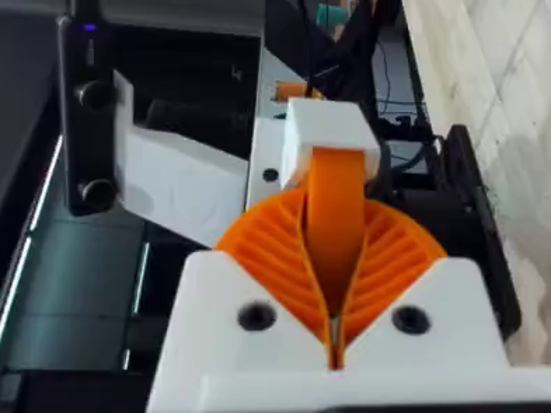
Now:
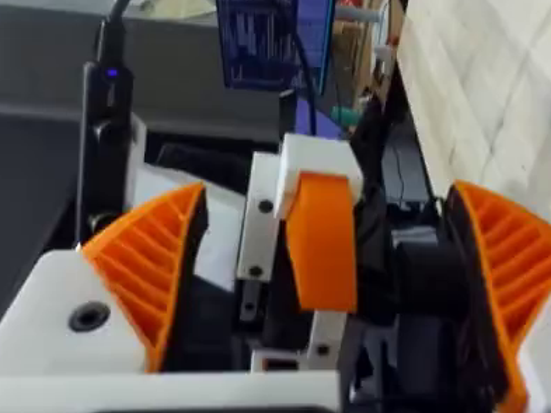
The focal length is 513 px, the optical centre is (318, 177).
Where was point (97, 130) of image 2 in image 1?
[79, 92]
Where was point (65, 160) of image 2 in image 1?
[35, 57]
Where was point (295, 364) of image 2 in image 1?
hidden
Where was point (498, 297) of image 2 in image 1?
on the gripper
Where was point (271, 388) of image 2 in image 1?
on the gripper
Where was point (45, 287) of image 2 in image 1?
on the gripper
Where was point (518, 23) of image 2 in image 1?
out of view
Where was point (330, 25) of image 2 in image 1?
out of view
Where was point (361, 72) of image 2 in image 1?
out of view
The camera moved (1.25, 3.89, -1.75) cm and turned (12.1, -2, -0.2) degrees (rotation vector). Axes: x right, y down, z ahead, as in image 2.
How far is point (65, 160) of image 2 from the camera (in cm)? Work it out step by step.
Match in image 1: (35, 57)
Lens distortion: small
With the camera's turn undone = (35, 57) rotated by (-12.1, 2, 0.2) degrees = (65, 168)
Parallax in y = 168 - 160 = 8 px, too small to triangulate
Depth ~ 261.1 cm
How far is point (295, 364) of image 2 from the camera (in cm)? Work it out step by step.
Match in image 1: hidden, so can't triangulate
Depth ~ 29.0 cm
